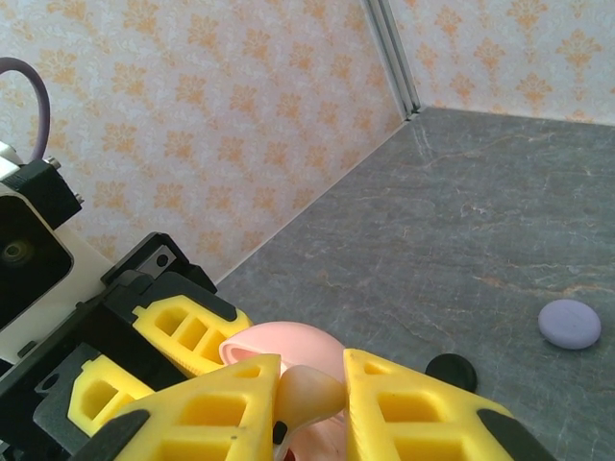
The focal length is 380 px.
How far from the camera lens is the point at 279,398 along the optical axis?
84 millimetres

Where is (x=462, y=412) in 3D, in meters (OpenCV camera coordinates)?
(0.025, 0.031, 0.063)

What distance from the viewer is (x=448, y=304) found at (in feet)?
1.452

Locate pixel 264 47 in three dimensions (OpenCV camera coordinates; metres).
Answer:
(-0.084, -0.325, 0.676)

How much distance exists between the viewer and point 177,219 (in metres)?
0.698

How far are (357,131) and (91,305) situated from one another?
0.759m

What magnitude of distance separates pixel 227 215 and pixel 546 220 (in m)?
0.540

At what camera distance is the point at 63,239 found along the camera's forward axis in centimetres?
15.1

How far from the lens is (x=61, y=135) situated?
0.563m

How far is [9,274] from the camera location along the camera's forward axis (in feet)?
0.384

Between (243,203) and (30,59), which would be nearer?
(30,59)

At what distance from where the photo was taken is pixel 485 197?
538mm

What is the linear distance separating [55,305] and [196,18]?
0.591 metres

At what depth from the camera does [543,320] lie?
1.191ft

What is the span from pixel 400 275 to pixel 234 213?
0.378 m

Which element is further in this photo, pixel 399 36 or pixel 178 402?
pixel 399 36

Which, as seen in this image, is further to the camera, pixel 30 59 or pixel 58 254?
pixel 30 59
